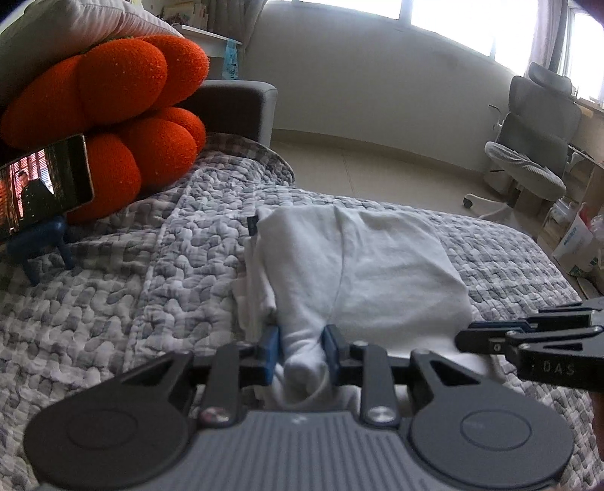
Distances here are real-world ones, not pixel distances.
I want to know how far the spot at column 316, row 69 is from the spot at column 417, row 127. Use a full sentence. Between the spot at column 316, row 69 and the spot at column 417, row 127, the distance is 0.85m.
Camera distance of the spot at column 85, row 170? Use a full sentence. The spot at column 85, row 170 sits 0.21m from the camera.
Camera distance of the spot at column 438, row 373? Use a full sentence. The spot at column 438, row 373 has a depth from the camera of 0.08m.
From the camera's point of view, which is nearer: the spot at column 474, row 215 or the spot at column 420, row 336? Use a full sentence. For the spot at column 474, row 215 versus the spot at column 420, row 336, closer to the camera is the spot at column 420, row 336.
Measure how far the spot at column 420, row 336 and the spot at column 474, row 215 are from each other. Use a full sentence. The spot at column 474, row 215 lies at a distance from the spot at column 420, row 336 of about 1.62m.
Is the spot at column 320, row 130 nearer to the camera than the spot at column 316, row 69, or the other way round? Use a full sentence. The nearer to the camera, of the spot at column 316, row 69 and the spot at column 320, row 130, is the spot at column 316, row 69.
How far is the spot at column 320, row 130 away from the spot at column 85, row 170? Use a full sentence. Between the spot at column 320, row 130 and the spot at column 85, row 170, the distance is 1.92m.
Judge whether the spot at column 417, row 127 lies more than 0.9m away from the camera. Return a boolean. True
